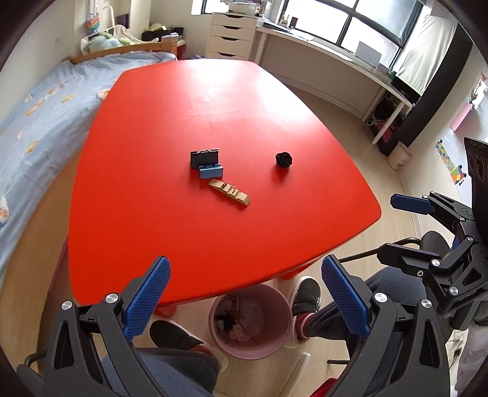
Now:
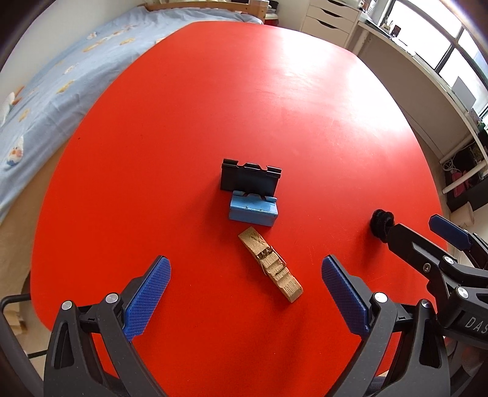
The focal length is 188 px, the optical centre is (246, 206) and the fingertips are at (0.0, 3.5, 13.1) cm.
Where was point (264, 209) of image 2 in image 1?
[216, 168]
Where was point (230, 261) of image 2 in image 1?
[208, 196]
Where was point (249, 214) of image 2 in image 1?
[210, 172]
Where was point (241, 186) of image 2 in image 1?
[201, 163]
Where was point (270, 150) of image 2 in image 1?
[209, 144]
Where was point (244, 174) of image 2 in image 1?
[201, 156]
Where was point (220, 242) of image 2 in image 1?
[200, 189]
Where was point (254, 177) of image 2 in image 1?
[206, 156]
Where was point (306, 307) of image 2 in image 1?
[254, 206]
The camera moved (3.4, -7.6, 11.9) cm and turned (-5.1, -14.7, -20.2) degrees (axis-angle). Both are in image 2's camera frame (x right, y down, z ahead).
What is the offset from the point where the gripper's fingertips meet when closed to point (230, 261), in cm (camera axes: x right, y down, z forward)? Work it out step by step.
In image 1: (208, 196)
Lens distortion: small
With the camera's turn undone = (208, 196) rotated by (5.1, 14.7, 20.2) degrees = (264, 176)
Shift in y = 176 - 261 = -85 px
Pixels from centre = 176 - 206 = -30 px
Depth = (focal length · move down - pixels from centre · move ahead) / shift = (188 · (-7.6) - (-30) · 11.9) / (-85) = (-1428.8 - (-357)) / (-85) = -1071.8 / (-85) = 12.6 cm
Right of the camera = (x - centre x) · depth / focal length = (230 - 246) · 12.6 / 188 = -1.1 cm
Down from the camera = (y - centre y) · depth / focal length = (261 - 206) · 12.6 / 188 = 3.7 cm
From the fingertips = (right, down, depth) - fingertips = (-1.1, 3.7, 12.6) - (0.0, 3.5, 13.1) = (-1.1, 0.2, -0.5) cm
Would closing now pinch that exact spot? yes
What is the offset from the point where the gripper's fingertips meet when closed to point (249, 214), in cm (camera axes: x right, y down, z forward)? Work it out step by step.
In image 1: (210, 172)
Lens distortion: small
With the camera's turn undone = (210, 172) rotated by (5.1, 14.7, 20.2) degrees = (275, 153)
Shift in y = 153 - 214 = -61 px
Pixels from centre = 153 - 206 = -53 px
Depth = (focal length · move down - pixels from centre · move ahead) / shift = (188 · (-7.6) - (-53) · 11.9) / (-61) = (-1428.8 - (-630.7)) / (-61) = -798.1 / (-61) = 13.1 cm
Right of the camera = (x - centre x) · depth / focal length = (249 - 246) · 13.1 / 188 = 0.2 cm
Down from the camera = (y - centre y) · depth / focal length = (214 - 206) · 13.1 / 188 = 0.6 cm
From the fingertips = (right, down, depth) - fingertips = (0.2, 0.6, 13.1) - (0.0, 3.5, 13.1) = (0.2, -2.9, 0.0) cm
Would closing now pinch that exact spot? no
